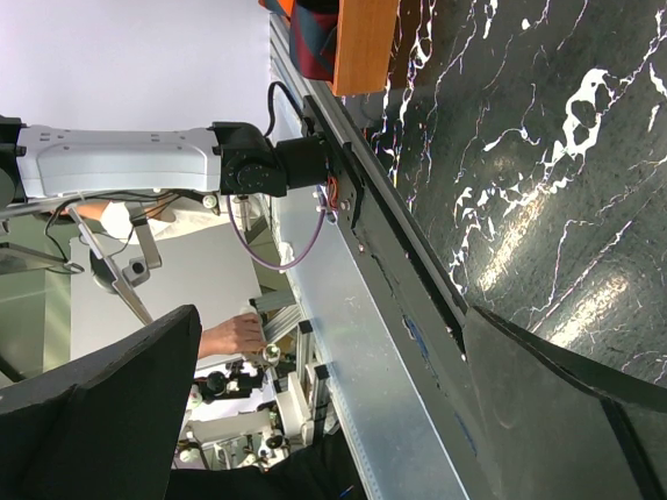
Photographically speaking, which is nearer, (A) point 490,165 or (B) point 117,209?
(A) point 490,165

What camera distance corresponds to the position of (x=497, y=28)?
26.4 cm

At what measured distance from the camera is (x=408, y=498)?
594 millimetres

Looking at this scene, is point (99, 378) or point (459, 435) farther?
point (459, 435)

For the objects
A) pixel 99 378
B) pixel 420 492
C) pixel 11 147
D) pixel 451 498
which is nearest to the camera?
pixel 99 378

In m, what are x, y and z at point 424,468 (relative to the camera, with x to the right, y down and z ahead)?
(0.105, 0.251, 0.519)

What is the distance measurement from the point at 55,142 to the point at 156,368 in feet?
1.418

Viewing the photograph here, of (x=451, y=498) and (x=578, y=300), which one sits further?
(x=451, y=498)

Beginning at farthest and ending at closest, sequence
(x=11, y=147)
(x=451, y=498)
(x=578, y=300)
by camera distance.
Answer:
1. (x=451, y=498)
2. (x=11, y=147)
3. (x=578, y=300)

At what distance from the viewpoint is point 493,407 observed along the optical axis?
120 mm

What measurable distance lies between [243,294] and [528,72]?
2.375m

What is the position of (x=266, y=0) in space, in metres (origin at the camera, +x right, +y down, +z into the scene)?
(-0.066, -0.247, 0.451)

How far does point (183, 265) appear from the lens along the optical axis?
2.479 meters

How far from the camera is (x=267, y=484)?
100.7 centimetres

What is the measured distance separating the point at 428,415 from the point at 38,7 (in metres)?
0.737

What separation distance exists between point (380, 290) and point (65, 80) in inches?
23.79

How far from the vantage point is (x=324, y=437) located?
3.589 feet

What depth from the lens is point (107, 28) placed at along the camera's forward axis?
67.9cm

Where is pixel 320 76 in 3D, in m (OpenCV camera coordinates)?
(-0.012, -0.152, 0.399)

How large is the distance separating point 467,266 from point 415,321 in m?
0.124

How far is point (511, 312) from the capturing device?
30.9 centimetres

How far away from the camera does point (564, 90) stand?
230 millimetres

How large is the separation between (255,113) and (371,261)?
48.4 cm
